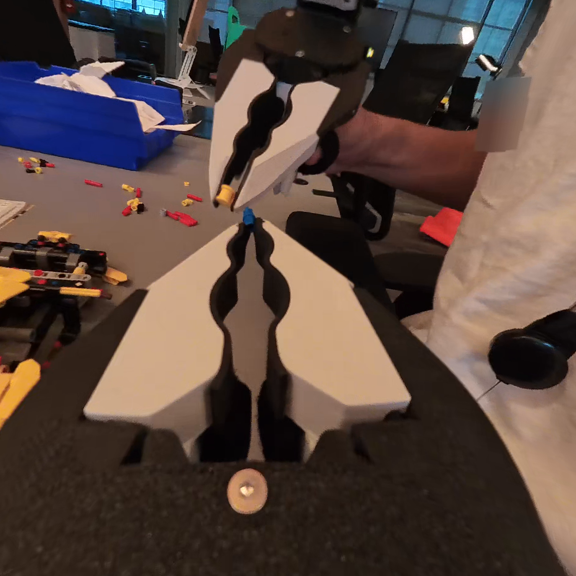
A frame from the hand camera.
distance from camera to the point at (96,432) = 6.1 centimetres.
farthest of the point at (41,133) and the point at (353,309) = The point at (41,133).
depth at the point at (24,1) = 102.9 centimetres.
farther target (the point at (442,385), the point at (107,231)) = The point at (107,231).
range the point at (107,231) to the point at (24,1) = 142.0 centimetres.
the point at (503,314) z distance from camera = 21.2 centimetres.
